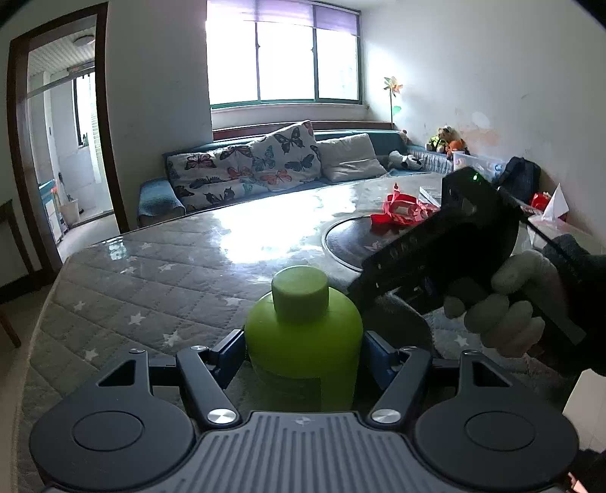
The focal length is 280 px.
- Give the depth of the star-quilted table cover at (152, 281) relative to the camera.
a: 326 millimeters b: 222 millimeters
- a
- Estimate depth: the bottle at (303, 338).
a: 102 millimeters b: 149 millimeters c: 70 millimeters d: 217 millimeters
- a
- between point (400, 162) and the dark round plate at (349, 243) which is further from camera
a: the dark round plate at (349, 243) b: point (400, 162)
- b
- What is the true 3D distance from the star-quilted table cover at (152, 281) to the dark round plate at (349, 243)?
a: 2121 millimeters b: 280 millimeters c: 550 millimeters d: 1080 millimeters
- b
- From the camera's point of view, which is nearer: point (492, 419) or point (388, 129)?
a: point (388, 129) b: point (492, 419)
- b
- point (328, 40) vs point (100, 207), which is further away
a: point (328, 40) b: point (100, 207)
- b
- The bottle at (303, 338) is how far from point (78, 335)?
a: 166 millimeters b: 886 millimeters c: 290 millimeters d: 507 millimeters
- c
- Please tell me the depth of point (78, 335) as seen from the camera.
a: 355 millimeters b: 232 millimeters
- b
